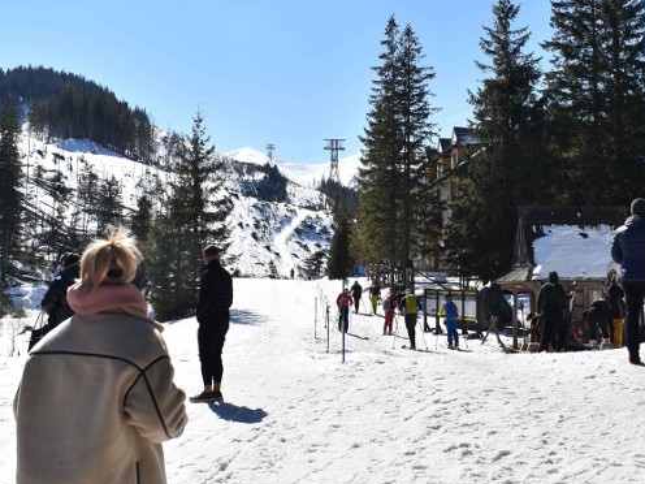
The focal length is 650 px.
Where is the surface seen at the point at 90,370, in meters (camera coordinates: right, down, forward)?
(-0.85, 0.47, 2.42)

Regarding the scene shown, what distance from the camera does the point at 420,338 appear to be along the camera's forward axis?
2408cm

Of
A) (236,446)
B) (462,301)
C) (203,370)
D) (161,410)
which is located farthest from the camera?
(462,301)

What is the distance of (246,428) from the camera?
7.92m

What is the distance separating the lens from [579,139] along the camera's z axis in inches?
1557

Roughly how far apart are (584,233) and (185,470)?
78.1 ft

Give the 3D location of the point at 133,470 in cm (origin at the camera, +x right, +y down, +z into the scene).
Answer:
(-72, 87, 253)

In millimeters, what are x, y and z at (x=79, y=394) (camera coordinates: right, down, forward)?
(-886, 559, 2419)

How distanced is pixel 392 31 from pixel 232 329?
3164 centimetres

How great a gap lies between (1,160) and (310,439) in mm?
62498

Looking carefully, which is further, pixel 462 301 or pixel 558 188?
pixel 558 188

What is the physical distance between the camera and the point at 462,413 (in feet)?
24.3

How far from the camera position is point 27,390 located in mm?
2492

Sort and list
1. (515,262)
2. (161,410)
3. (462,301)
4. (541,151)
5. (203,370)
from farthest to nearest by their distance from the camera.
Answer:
(541,151), (515,262), (462,301), (203,370), (161,410)

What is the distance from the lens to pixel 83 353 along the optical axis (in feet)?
7.98

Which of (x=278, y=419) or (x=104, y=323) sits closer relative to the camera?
(x=104, y=323)

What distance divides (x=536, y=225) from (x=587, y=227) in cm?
205

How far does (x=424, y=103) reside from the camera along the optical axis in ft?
151

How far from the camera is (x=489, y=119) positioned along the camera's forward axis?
4322cm

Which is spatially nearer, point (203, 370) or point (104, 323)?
point (104, 323)

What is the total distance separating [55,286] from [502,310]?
20.2 meters

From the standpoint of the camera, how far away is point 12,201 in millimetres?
62097

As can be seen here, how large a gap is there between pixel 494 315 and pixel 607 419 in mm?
15941
